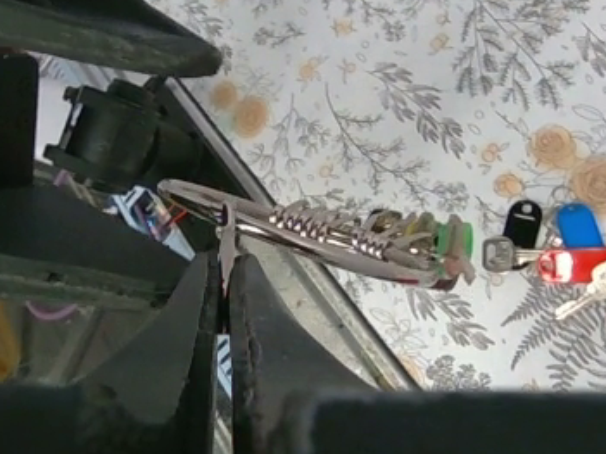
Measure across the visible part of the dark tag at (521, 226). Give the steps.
True size ≈ 3.3 cm
Endpoints: (516, 247), (529, 201)
Apparent size = √((529 − 516)² + (247 − 201)²) = 48 px
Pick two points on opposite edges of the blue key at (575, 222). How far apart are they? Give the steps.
True size ≈ 3.0 cm
Endpoints: (570, 204), (584, 248)
Apparent size = √((584 − 570)² + (248 − 204)²) = 46 px
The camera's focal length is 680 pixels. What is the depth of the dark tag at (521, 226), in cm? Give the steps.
Distance from the camera = focal length × true size ÷ apparent size = 680 × 3.3 ÷ 48 = 46.8 cm
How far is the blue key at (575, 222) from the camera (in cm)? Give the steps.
Distance from the camera = focal length × true size ÷ apparent size = 680 × 3.0 ÷ 46 = 44.3 cm
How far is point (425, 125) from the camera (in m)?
0.514
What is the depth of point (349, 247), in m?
0.171
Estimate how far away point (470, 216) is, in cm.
47.9
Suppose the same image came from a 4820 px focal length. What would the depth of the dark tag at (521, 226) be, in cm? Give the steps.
Distance from the camera = focal length × true size ÷ apparent size = 4820 × 3.3 ÷ 48 = 331.4 cm
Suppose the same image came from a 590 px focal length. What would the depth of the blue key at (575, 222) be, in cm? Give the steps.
Distance from the camera = focal length × true size ÷ apparent size = 590 × 3.0 ÷ 46 = 38.5 cm
